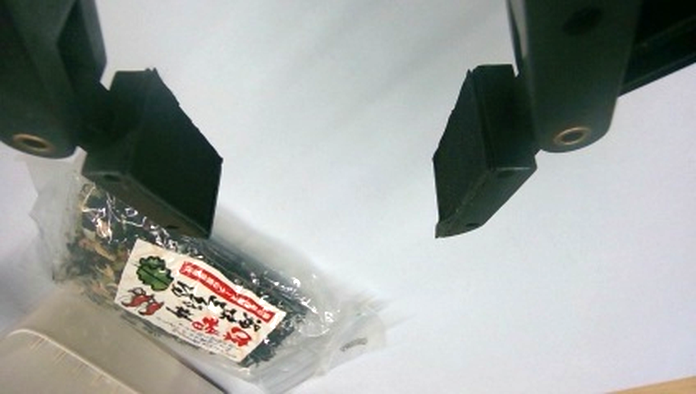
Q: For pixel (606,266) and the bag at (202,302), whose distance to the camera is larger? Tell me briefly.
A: Looks like the bag at (202,302).
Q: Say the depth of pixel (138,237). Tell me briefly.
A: Its depth is about 24.7 cm.
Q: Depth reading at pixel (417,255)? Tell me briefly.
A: 24.8 cm, roughly.
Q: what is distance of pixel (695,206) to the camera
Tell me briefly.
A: It's roughly 19.6 cm from the lens.
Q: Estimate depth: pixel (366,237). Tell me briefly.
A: The camera is 24.7 cm from pixel (366,237).
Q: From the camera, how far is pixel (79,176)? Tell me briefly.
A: 23.8 cm from the camera.
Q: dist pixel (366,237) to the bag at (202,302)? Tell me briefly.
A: About 14.2 cm.
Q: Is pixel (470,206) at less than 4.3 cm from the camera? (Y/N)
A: N
